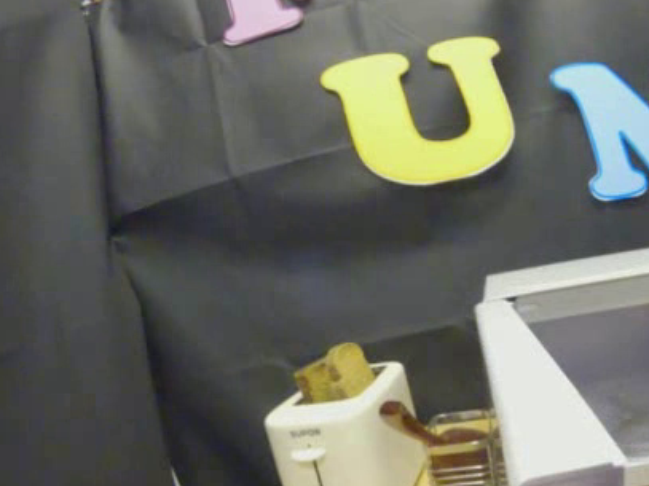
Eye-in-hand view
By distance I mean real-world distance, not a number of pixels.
> The point at (359,383) from the point at (198,354), distance? Roughly is fine. Reply in plain English.
0.43m or so.
> What is the depth value of the point at (356,5)? Roughly is fine. Reply in plain English.
Looks like 1.01m.
> Camera distance of the point at (359,383)? Roughly is fine. Reply in plain English.
Approximately 0.59m.
> closer one? the point at (5,321) / the point at (198,354)
Reply in plain English.
I'd say the point at (5,321).
